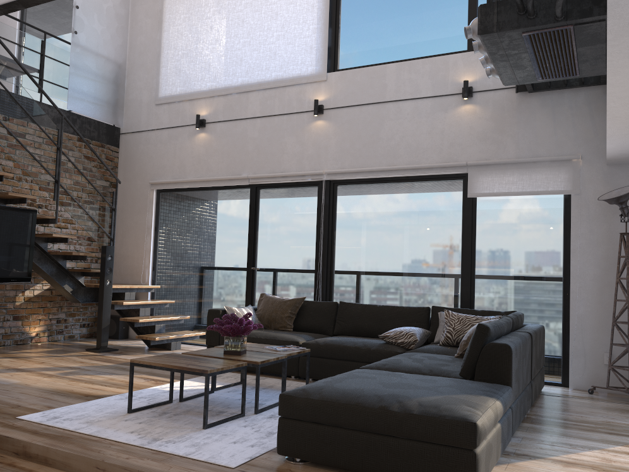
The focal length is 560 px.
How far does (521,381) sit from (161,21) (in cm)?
669

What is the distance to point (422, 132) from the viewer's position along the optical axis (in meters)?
5.95

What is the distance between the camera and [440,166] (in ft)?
19.0

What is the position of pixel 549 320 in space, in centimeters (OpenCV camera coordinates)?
(223, 80, 530)

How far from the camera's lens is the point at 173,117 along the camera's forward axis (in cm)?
757

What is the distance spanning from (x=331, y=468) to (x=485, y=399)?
840 millimetres

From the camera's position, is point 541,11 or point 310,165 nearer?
point 541,11

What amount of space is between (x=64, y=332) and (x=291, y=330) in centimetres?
335

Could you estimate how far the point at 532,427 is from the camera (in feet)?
12.0

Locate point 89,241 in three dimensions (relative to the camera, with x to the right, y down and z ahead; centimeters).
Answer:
(-302, 8, 754)

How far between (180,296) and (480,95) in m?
4.42

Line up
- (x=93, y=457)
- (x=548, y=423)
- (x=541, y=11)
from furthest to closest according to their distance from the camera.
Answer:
(x=548, y=423) > (x=541, y=11) > (x=93, y=457)

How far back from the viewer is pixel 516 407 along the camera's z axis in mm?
3420

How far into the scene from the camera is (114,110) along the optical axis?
786 centimetres

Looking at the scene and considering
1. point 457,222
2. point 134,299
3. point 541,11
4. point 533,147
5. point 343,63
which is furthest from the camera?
point 134,299

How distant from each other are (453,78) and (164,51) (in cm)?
409

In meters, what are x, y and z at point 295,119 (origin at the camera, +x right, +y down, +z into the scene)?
(-0.22, -1.38, 6.68)

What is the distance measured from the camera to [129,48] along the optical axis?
26.5 feet

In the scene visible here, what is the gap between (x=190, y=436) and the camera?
316cm

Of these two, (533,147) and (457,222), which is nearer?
(533,147)

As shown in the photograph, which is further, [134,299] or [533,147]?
[134,299]

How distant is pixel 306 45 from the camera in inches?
263

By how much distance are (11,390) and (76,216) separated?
2442 millimetres
